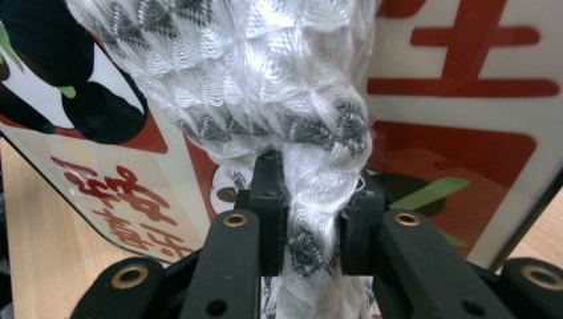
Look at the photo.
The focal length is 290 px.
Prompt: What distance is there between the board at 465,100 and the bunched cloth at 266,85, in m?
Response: 0.056m

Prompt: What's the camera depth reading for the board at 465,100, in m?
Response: 0.080m

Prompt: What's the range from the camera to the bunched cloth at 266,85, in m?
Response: 0.068m

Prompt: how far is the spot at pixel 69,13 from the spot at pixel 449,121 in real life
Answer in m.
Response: 0.138m

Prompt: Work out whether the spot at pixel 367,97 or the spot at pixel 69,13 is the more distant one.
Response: The spot at pixel 69,13

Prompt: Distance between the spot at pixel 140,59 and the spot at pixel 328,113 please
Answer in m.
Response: 0.053m

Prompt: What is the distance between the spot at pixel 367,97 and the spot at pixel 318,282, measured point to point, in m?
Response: 0.055m

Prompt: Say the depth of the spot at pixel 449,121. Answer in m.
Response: 0.086m

